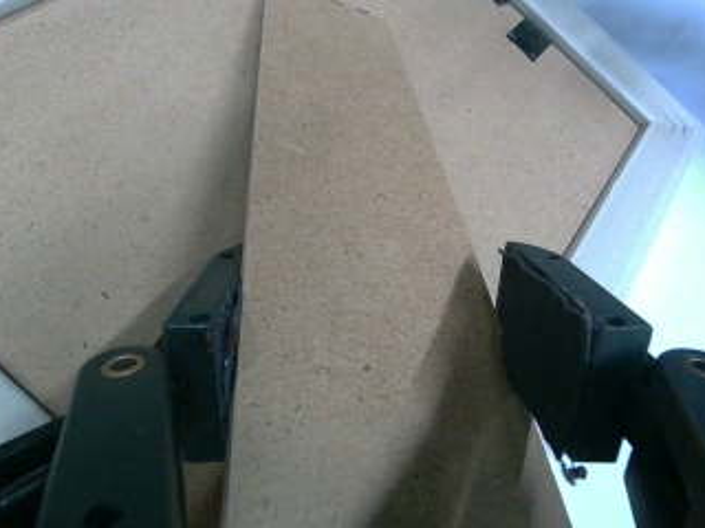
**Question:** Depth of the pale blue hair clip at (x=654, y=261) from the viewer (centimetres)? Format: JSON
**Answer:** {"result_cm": null}

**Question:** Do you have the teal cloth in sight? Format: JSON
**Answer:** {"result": false}

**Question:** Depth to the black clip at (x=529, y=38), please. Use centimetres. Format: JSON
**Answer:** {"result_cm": 22.4}

